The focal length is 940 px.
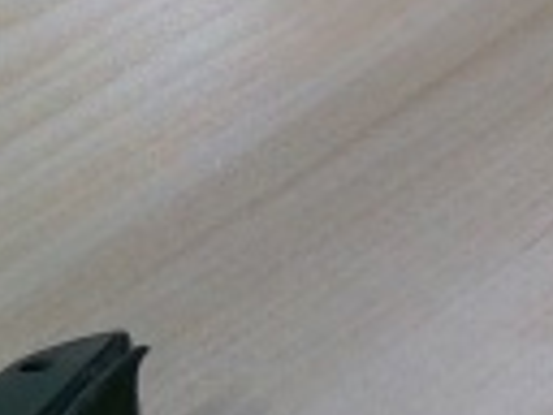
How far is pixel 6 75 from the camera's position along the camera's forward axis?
14.6 cm

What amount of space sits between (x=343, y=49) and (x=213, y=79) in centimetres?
1.9

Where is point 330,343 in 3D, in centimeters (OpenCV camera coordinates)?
(0.7, 1.7, 11.4)

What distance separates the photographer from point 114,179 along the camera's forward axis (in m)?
0.132

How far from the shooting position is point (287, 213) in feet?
0.412

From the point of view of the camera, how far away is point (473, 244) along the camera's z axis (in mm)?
119

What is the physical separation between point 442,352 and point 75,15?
0.079m

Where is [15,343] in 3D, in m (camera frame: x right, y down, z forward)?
(-0.031, 0.017, 0.120)

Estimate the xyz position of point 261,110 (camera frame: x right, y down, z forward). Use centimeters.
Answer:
(-0.2, -1.3, 13.7)

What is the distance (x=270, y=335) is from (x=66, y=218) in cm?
3.3

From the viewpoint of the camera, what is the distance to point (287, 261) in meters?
0.121

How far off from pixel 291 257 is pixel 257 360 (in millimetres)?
15

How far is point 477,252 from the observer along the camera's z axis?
0.118m

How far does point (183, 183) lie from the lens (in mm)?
131

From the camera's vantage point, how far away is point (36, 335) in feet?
0.393

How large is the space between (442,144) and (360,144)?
1.1 cm

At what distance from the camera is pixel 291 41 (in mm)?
144
